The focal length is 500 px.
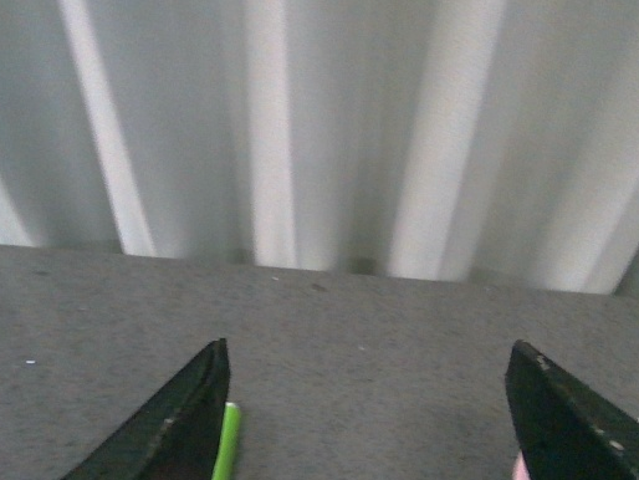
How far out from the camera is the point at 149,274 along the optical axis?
510mm

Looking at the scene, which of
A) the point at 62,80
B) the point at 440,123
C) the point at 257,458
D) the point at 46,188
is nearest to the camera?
the point at 257,458

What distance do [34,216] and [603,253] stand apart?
1.917 feet

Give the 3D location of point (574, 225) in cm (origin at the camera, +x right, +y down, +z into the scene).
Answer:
(25.3, -1.4, 48.9)

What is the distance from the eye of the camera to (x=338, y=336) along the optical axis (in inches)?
17.82

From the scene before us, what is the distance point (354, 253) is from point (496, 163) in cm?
17.5

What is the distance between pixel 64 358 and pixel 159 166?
192 mm

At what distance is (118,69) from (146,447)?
0.401 meters

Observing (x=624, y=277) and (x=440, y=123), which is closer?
(x=440, y=123)

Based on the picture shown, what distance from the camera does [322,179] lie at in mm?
467

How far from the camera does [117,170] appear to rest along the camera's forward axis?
46.7 centimetres

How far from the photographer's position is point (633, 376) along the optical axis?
43.1 cm

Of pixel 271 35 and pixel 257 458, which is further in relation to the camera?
pixel 271 35

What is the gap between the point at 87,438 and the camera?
13.88 inches

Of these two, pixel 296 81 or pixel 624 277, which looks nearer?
pixel 296 81

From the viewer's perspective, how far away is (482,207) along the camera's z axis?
1.582ft

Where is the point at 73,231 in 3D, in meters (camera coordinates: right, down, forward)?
(-0.278, -0.009, 0.559)

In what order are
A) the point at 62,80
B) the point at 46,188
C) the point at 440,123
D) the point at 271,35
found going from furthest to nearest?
the point at 46,188 → the point at 62,80 → the point at 440,123 → the point at 271,35

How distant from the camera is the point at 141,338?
0.436 m

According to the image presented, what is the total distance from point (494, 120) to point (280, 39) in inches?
7.36

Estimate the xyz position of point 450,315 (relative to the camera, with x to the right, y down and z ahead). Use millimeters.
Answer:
(128, 74, 484)

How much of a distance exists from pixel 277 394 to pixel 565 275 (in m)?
0.328

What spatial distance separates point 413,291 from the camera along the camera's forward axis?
0.511 meters
